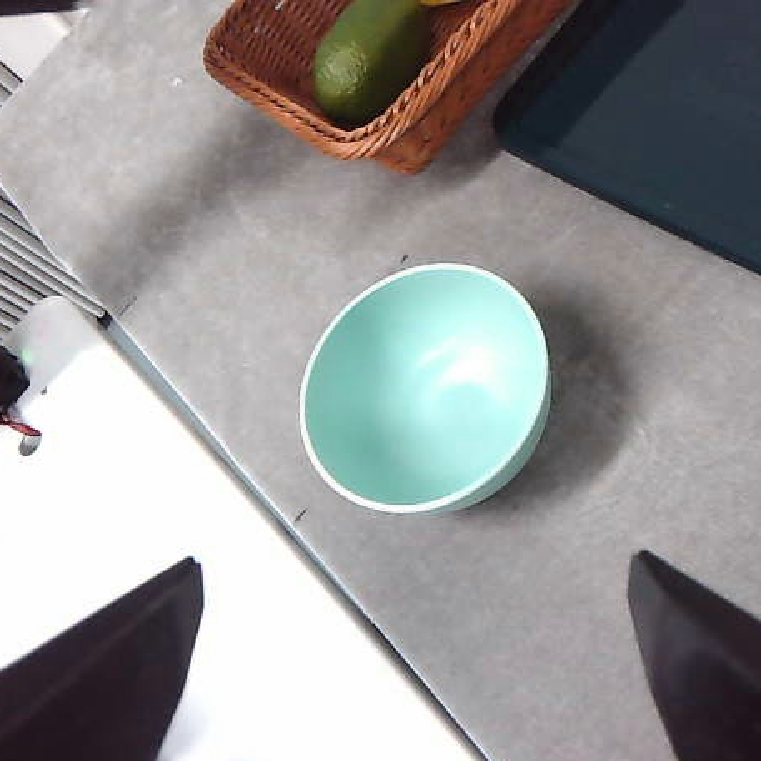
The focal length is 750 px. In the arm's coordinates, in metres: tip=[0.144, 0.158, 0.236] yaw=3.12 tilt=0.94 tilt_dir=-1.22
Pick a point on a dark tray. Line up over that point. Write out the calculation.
Dark tray: pixel (755, 132)
Spot straight below the gripper: (655, 703)
Error right in the image ≈ 0.084 m
Error up in the image ≈ 0.256 m
Image right, in the arm's axes = (cos(yaw), sin(yaw)) = (cos(3.12), sin(3.12)) = (-1.000, 0.022)
Image up, in the arm's axes = (-sin(yaw), cos(yaw)) = (-0.022, -1.000)
Move = error right × image right + error up × image up = 0.084 × (-1.000, 0.022) + 0.256 × (-0.022, -1.000) = (-0.090, -0.254) m
Goal = tip + move = (0.144, 0.158) + (-0.090, -0.254) = (0.054, -0.096) m
Distance to move = √((-0.090)² + (-0.254)²) = 0.269 m
Lined up already (within 0.02 m)? 0.269 ≥ 0.02, so no
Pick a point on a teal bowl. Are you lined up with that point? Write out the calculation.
Teal bowl: pixel (427, 387)
Spot straight below the gripper: (655, 703)
Error right in the image ≈ -0.091 m
Error up in the image ≈ 0.154 m
Image right, in the arm's axes = (cos(yaw), sin(yaw)) = (cos(3.12), sin(3.12)) = (-1.000, 0.022)
Image up, in the arm's axes = (-sin(yaw), cos(yaw)) = (-0.022, -1.000)
Move = error right × image right + error up × image up = -0.091 × (-1.000, 0.022) + 0.154 × (-0.022, -1.000) = (0.088, -0.156) m
Goal = tip + move = (0.144, 0.158) + (0.088, -0.156) = (0.232, 0.002) m
Distance to move = √(0.088² + (-0.156)²) = 0.179 m
Lined up (within 0.02 m)? 0.179 ≥ 0.02, so no
